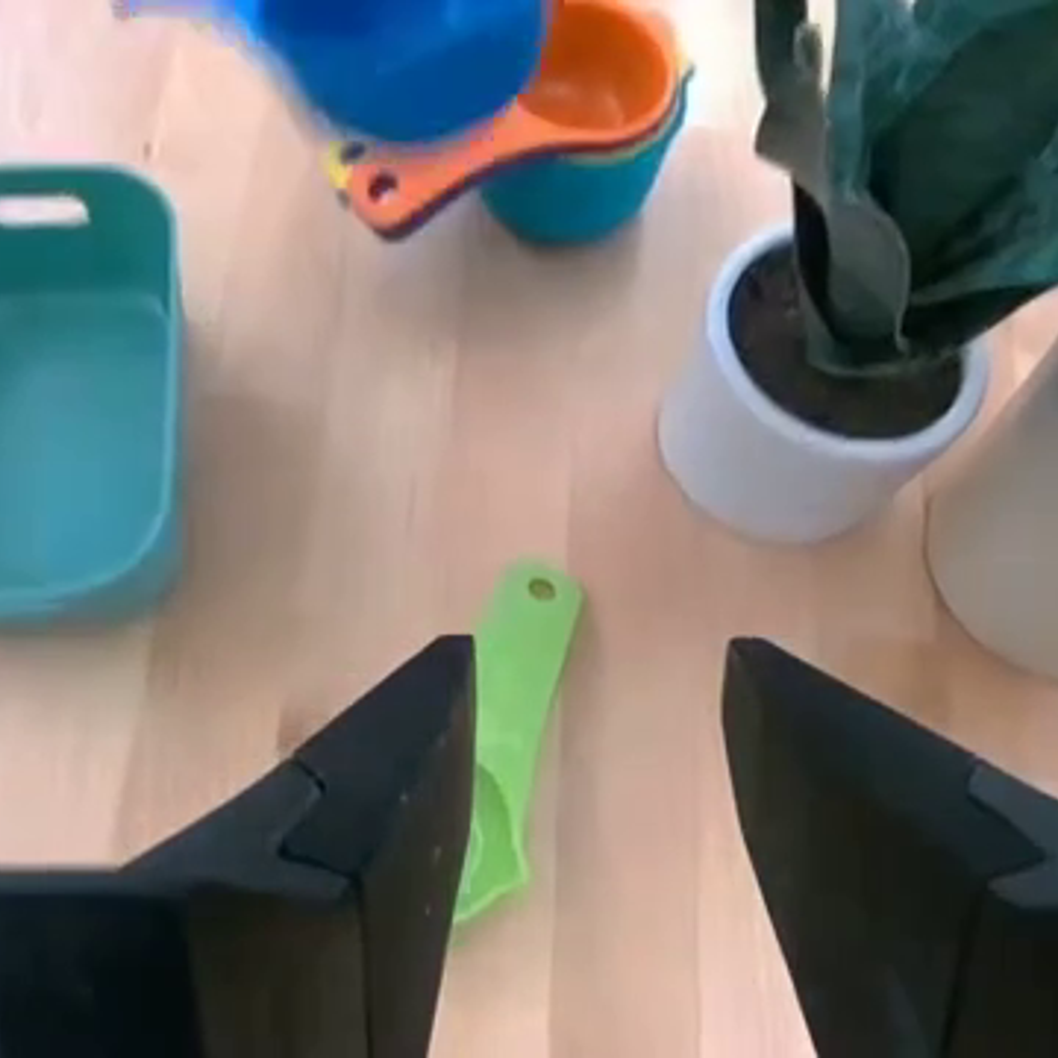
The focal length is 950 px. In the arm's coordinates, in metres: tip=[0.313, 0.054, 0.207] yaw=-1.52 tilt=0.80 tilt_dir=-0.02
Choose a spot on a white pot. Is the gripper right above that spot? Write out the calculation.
White pot: pixel (789, 480)
Going straight down, the gripper lands at: (493, 865)
Offset right in the image ~ 0.096 m
Offset up in the image ~ 0.122 m
Image right, in the arm's axes = (cos(yaw), sin(yaw)) = (cos(-1.52), sin(-1.52)) = (0.051, -0.999)
Image up, in the arm's axes = (-sin(yaw), cos(yaw)) = (0.999, 0.051)
Move = offset right * image right + offset up * image up = 0.096 * (0.051, -0.999) + 0.122 * (0.999, 0.051) = (0.127, -0.090) m
Target = tip + move = (0.313, 0.054) + (0.127, -0.090) = (0.440, -0.036) m
Distance to move = sqrt(0.127**2 + (-0.090)**2) = 0.156 m
Lined up (within 0.02 m)? 0.156 >= 0.02, so no
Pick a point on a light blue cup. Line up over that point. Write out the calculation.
Light blue cup: pixel (571, 195)
Going straight down, the gripper lands at: (493, 865)
Offset right in the image ~ 0.026 m
Offset up in the image ~ 0.250 m
Image right, in the arm's axes = (cos(yaw), sin(yaw)) = (cos(-1.52), sin(-1.52)) = (0.051, -0.999)
Image up, in the arm's axes = (-sin(yaw), cos(yaw)) = (0.999, 0.051)
Move = offset right * image right + offset up * image up = 0.026 * (0.051, -0.999) + 0.250 * (0.999, 0.051) = (0.251, -0.013) m
Target = tip + move = (0.313, 0.054) + (0.251, -0.013) = (0.564, 0.041) m
Distance to move = sqrt(0.251**2 + (-0.013)**2) = 0.251 m
Lined up already (within 0.02 m)? 0.251 >= 0.02, so no
